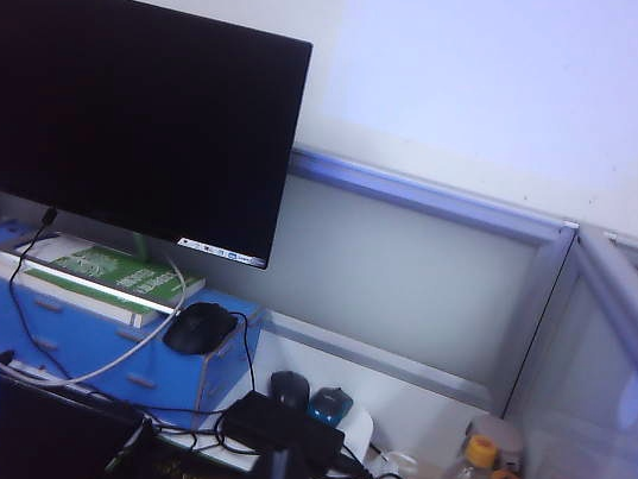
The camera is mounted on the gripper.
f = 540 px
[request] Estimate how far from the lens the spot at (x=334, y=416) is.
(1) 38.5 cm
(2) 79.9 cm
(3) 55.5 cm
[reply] (2)
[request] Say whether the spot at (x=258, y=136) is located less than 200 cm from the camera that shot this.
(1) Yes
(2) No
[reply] (1)
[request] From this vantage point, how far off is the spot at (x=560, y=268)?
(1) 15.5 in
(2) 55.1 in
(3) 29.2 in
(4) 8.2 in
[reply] (3)
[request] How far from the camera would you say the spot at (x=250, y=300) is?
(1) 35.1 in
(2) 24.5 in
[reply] (1)
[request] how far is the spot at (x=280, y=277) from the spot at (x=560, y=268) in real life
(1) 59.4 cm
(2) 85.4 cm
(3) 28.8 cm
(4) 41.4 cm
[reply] (4)
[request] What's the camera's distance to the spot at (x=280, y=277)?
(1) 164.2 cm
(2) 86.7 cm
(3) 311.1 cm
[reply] (2)
